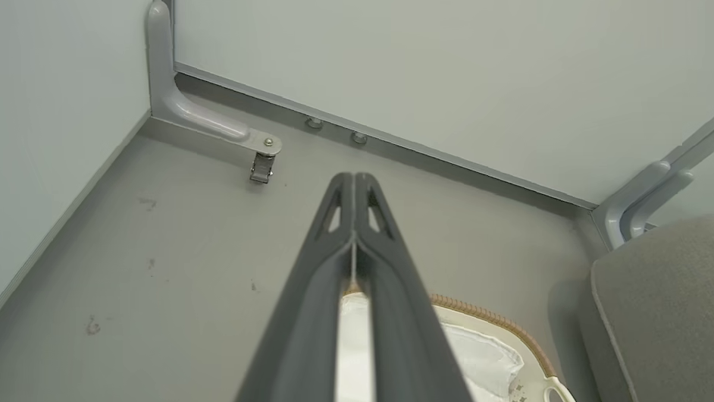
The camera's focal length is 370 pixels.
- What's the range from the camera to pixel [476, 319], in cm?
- 46.5 centimetres
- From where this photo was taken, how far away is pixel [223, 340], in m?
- 0.481 metres
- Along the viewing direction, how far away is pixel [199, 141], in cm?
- 64.7 centimetres
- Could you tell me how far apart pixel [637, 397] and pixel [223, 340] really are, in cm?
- 54.2 centimetres
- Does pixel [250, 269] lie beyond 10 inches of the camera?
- Yes
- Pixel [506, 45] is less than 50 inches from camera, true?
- Yes
